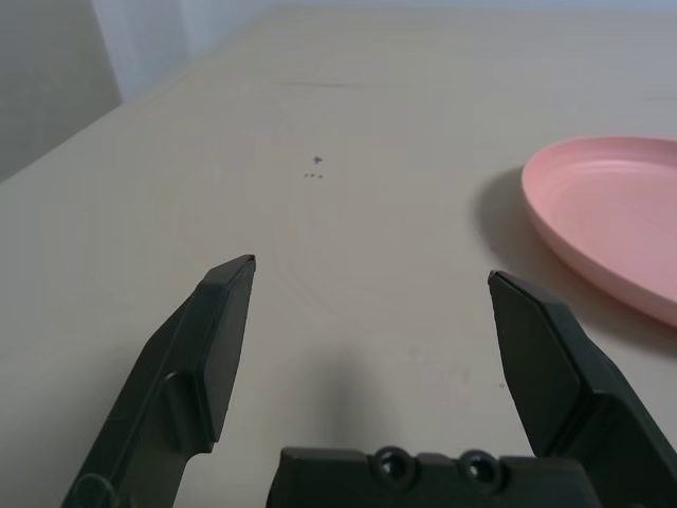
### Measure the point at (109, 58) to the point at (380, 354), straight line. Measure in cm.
The distance is about 53.2 cm.

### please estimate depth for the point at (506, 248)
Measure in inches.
I'd estimate 9.4 in.

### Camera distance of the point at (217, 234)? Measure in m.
Looks like 0.266 m.

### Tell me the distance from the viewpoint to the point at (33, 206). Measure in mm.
Estimated at 305 mm.

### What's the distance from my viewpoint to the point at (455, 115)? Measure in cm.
I'd estimate 38.1 cm.

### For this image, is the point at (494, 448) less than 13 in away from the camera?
yes

